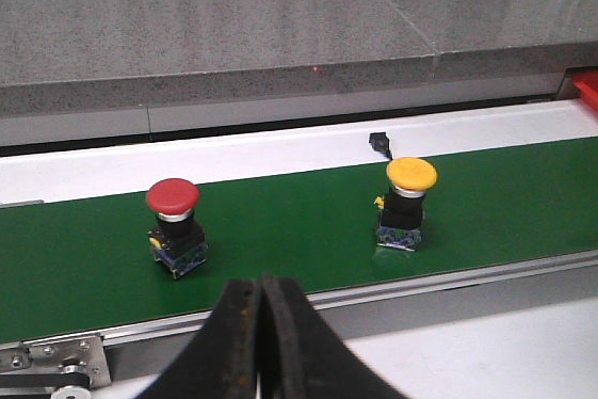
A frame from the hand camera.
Prompt: If someone pokes the left side of the red button seen at column 173, row 195 from the camera's perspective, does it slide closer or farther with respect to the yellow button seen at column 409, row 173?
Response: Closer

Prompt: If the arms must not cross, with one working from the image's left and the other from its right, which object goes to the left arm, the yellow button seen at column 409, row 173 or the red button seen at column 173, row 195?
Response: The red button

